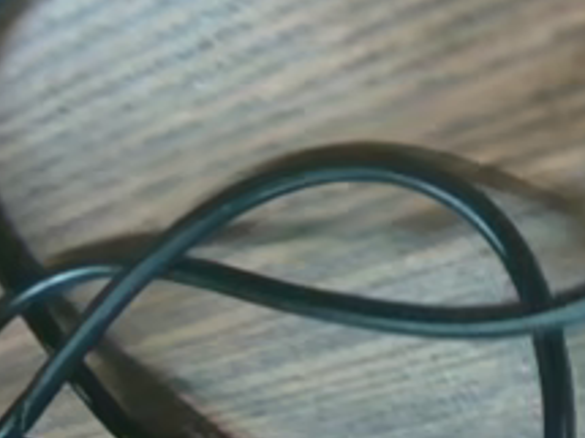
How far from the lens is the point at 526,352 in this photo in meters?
0.111

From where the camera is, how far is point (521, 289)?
10.2 centimetres

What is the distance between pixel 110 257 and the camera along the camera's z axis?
12.4 centimetres

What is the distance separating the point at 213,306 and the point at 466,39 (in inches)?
2.11

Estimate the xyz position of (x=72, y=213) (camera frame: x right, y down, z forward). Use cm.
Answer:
(-2.7, -0.1, 12.2)

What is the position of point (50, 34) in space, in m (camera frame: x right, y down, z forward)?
(-0.026, -0.021, 0.106)

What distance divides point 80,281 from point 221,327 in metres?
0.019

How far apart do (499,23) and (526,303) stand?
34 millimetres

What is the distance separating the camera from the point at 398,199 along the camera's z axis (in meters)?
0.104

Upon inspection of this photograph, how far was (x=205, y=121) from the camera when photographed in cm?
10.6

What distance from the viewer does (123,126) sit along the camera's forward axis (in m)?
0.111

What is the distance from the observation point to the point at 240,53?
99 millimetres

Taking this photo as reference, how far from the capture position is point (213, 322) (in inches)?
4.94

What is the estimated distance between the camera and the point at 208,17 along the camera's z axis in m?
0.098

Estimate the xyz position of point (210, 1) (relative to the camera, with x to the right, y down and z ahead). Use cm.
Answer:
(-0.8, -2.3, 9.7)
